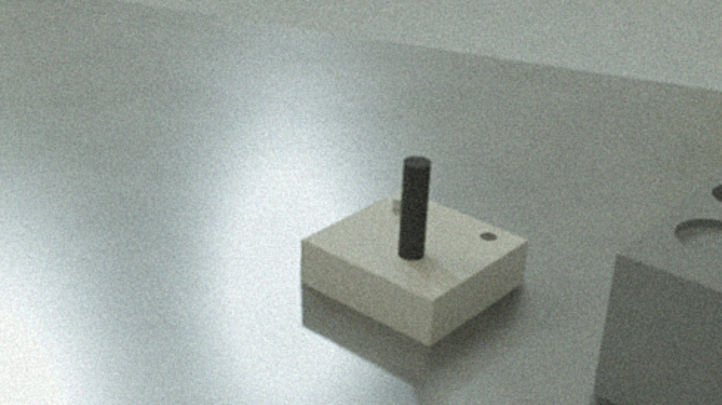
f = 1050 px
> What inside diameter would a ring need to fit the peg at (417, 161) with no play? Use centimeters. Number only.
1
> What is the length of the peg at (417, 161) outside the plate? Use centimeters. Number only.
4
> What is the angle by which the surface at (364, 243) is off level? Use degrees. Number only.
0
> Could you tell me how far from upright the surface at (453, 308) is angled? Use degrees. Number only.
0
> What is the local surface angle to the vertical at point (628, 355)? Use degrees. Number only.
0
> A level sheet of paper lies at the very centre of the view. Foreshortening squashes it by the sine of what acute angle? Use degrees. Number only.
27
